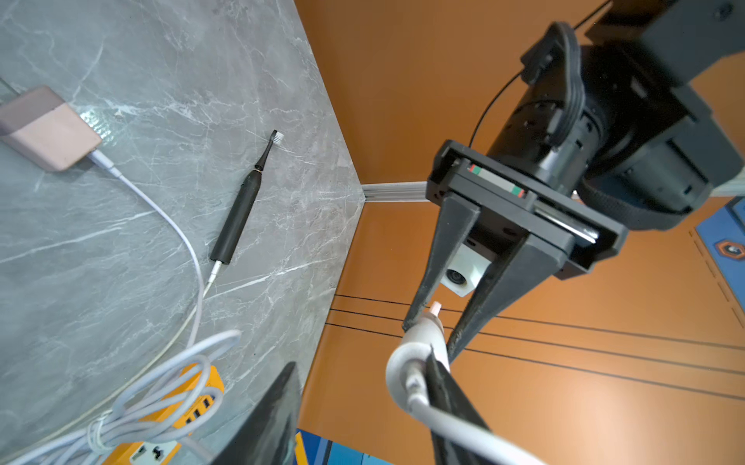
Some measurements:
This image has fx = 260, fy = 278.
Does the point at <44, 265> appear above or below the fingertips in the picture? In the picture, the point at <44, 265> is above the fingertips.
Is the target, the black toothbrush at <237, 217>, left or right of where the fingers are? I'm going with left.
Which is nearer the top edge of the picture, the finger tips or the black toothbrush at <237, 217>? The black toothbrush at <237, 217> is nearer the top of the picture than the finger tips.
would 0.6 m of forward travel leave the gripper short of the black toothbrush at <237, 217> No
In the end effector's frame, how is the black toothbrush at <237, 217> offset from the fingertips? It's 0.177 m to the left, 0.061 m down and 0.262 m forward.
